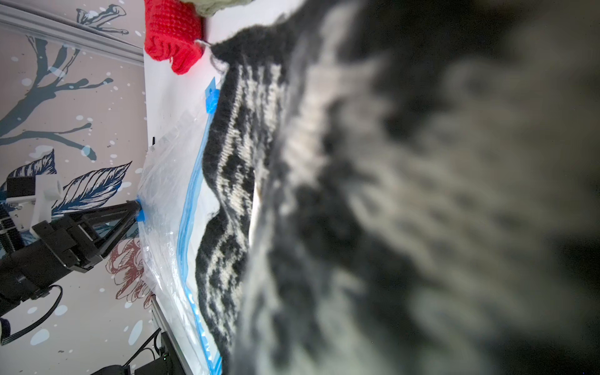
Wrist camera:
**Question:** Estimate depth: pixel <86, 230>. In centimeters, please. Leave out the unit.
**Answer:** 29.6

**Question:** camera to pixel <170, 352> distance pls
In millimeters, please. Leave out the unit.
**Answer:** 463

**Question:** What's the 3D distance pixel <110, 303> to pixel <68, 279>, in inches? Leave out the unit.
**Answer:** 4.8

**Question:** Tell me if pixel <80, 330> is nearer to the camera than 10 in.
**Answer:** nope

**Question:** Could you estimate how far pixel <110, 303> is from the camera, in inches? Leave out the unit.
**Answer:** 24.7

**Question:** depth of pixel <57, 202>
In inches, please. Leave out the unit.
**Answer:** 22.2

